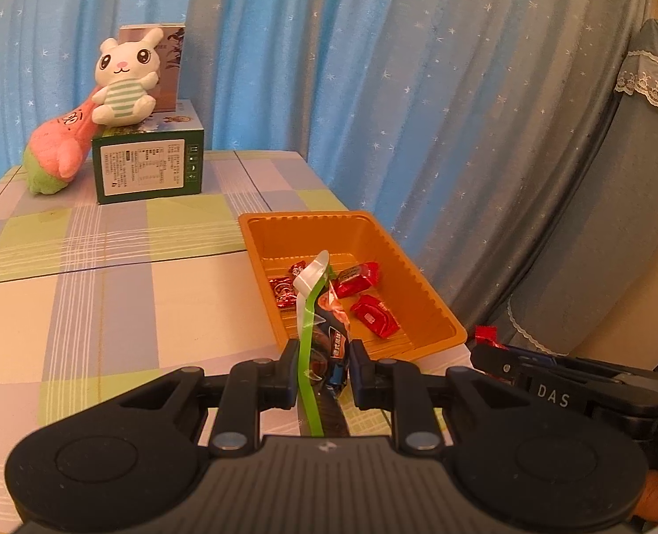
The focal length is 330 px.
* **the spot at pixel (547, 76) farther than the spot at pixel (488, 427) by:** 68.8 centimeters
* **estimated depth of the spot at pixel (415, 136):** 93.1 centimeters
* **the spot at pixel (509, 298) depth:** 129.1 centimeters
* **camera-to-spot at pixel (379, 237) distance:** 49.7 centimeters
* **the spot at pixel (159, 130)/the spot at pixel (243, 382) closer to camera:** the spot at pixel (243, 382)
